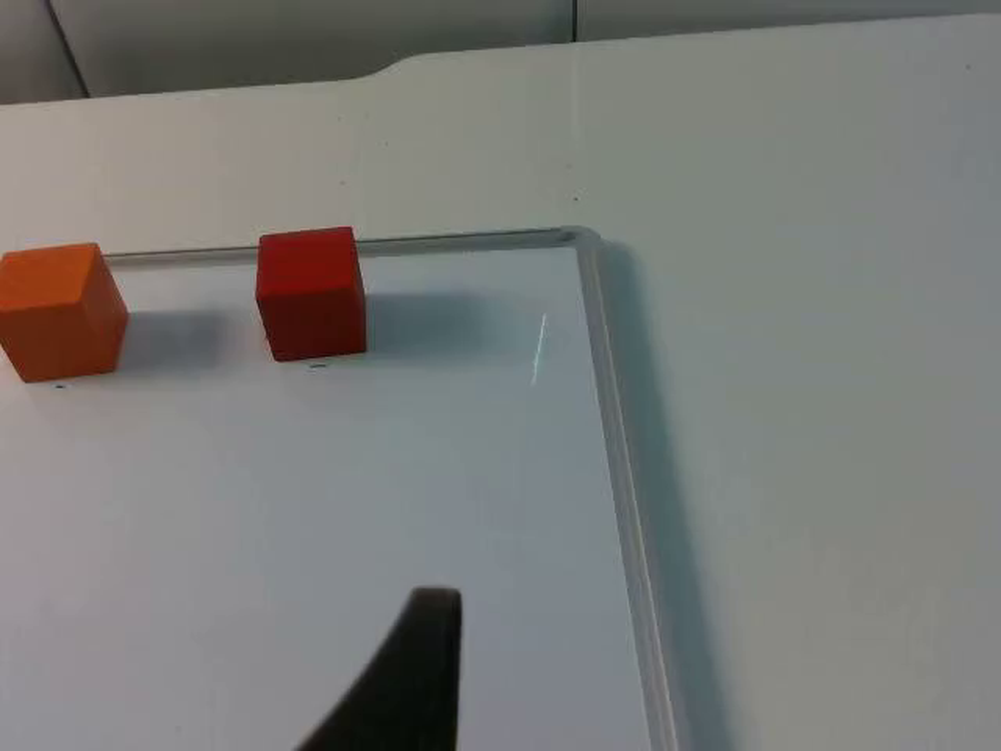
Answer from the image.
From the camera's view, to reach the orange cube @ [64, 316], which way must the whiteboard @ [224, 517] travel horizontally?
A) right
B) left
B)

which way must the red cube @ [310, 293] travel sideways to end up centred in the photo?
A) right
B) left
A)

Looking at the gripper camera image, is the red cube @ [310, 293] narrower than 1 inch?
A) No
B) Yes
A)

